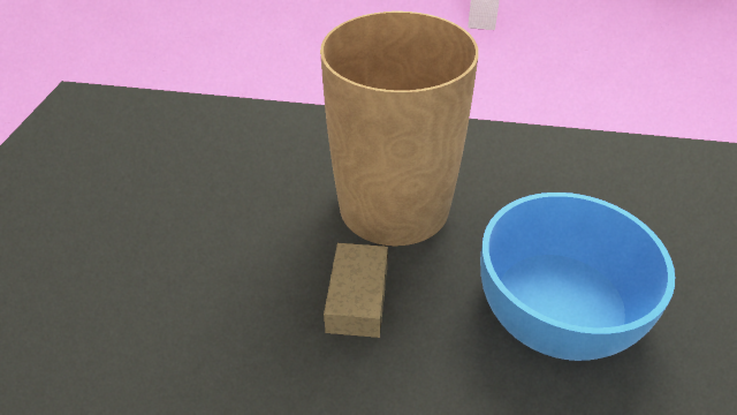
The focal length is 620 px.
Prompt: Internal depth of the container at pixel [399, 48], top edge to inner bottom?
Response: 0.11 meters

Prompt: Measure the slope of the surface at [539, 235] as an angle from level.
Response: 68 deg

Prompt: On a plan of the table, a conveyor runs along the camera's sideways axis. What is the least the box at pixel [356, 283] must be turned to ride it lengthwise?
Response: 84 deg

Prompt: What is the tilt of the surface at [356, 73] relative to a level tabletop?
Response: 88 deg

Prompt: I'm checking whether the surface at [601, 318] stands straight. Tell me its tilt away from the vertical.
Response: 90 deg

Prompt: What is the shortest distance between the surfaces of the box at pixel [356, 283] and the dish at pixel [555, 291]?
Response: 0.05 meters

